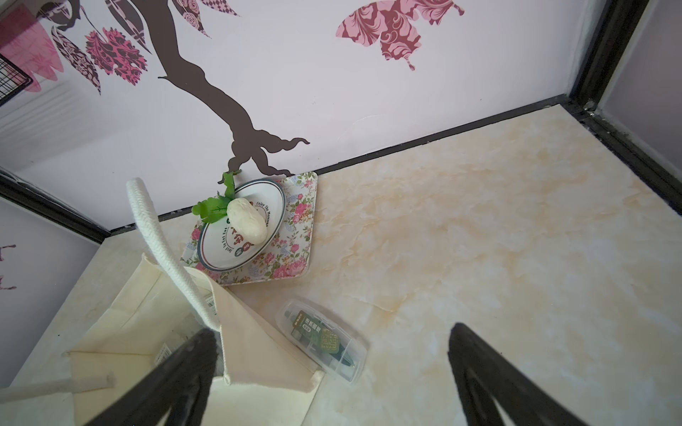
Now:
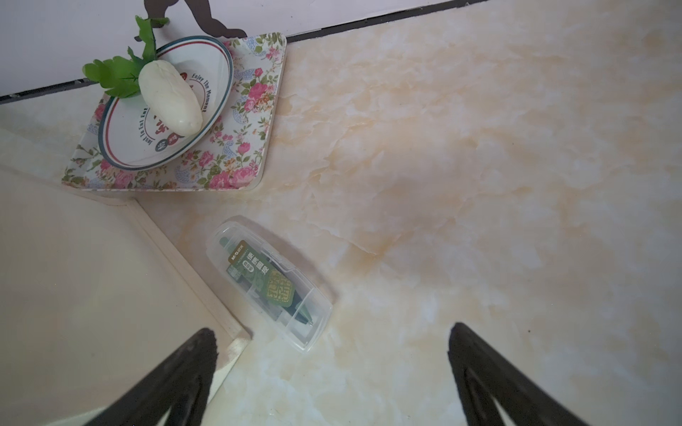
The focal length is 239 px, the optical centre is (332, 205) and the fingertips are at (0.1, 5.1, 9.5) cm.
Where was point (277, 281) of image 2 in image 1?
[327, 336]
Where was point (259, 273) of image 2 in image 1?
[314, 331]
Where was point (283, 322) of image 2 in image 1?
[333, 368]
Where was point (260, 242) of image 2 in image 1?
[312, 310]
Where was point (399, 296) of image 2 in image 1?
[411, 339]
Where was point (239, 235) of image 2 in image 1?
[298, 307]
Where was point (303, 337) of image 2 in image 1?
[348, 377]
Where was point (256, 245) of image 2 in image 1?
[310, 313]
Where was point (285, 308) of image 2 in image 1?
[334, 355]
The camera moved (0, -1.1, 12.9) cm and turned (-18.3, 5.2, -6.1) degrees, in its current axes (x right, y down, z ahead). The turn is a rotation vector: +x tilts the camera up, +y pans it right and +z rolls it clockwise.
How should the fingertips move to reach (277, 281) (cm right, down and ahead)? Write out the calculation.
In image 1: (327, 336)
Lens distortion: small, but non-square pixels can throw off triangulation
Depth by eye: about 20.1 cm
Right of the camera: about -4.6 cm
Down from the camera: about 6.0 cm
From the fingertips = (right, down, depth) - fingertips = (-4.6, 6.0, 20.1) - (0.1, 5.1, 9.5) = (-4.7, 0.9, 10.6) cm
Between the fingers? no
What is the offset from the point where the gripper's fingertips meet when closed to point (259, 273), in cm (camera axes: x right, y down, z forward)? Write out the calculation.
In image 1: (314, 331)
Lens distortion: small, but non-square pixels can throw off triangulation
Depth by eye: about 20.7 cm
Right of the camera: about -6.4 cm
Down from the camera: about 5.5 cm
From the fingertips = (right, down, depth) - fingertips = (-6.4, 5.5, 20.7) - (0.1, 5.1, 9.5) = (-6.5, 0.4, 11.2) cm
Between the fingers? no
